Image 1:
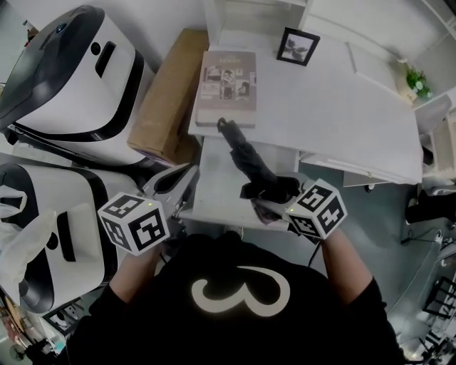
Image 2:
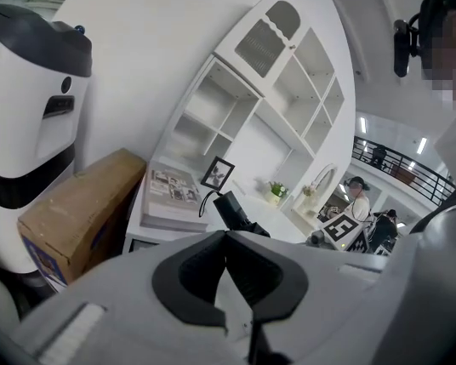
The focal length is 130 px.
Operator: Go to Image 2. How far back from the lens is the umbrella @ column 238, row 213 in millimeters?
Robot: 200
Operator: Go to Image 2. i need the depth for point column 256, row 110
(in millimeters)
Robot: 745
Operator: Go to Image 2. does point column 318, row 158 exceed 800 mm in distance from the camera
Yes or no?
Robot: yes
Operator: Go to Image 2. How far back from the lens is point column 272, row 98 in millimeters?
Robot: 787
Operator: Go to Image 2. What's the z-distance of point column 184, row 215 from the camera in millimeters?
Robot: 296
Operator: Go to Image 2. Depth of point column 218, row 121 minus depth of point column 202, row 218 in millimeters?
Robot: 415
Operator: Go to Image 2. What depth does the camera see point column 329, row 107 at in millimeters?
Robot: 854
